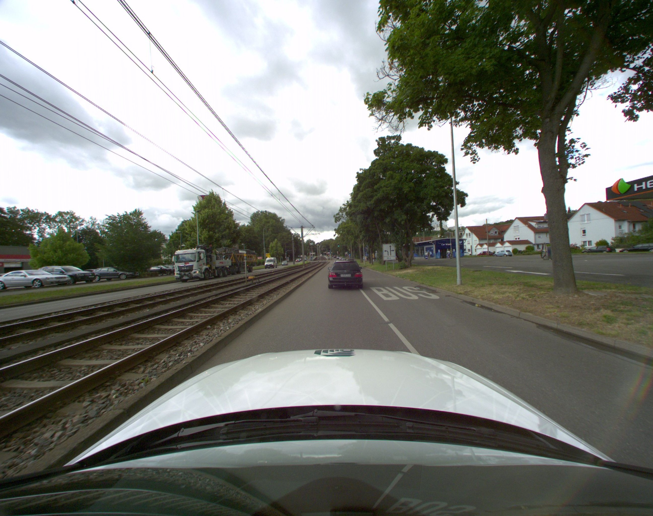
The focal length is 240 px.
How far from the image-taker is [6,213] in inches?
2389

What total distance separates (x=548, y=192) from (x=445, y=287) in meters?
5.11

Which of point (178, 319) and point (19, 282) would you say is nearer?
point (178, 319)

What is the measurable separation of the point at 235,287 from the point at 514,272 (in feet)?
48.2

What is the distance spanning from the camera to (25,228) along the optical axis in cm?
6161

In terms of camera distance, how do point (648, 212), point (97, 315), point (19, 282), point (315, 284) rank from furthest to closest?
point (648, 212) → point (19, 282) → point (315, 284) → point (97, 315)

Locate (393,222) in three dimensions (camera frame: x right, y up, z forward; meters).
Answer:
(5.94, 3.17, 23.30)

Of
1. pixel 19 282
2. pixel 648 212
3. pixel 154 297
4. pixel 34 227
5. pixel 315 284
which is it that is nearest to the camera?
pixel 154 297

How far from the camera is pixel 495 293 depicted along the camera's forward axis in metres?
8.06

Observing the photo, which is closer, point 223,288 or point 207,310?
point 207,310

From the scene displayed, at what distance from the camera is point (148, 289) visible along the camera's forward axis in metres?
17.3

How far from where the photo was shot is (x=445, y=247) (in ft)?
173

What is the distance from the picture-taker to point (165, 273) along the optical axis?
110ft

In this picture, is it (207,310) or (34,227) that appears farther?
(34,227)

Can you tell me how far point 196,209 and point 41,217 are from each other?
6296 cm

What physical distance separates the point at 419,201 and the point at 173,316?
2020 cm

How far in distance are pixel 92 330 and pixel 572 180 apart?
12.3m

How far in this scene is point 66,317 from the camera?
725 centimetres

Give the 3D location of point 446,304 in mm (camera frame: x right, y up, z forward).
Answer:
(3702, -1523, 7826)

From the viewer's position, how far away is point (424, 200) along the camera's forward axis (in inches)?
792

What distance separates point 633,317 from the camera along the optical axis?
455 cm

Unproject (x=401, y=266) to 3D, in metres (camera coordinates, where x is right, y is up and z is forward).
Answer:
(6.63, -0.96, 23.08)

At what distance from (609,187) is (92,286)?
4027 centimetres
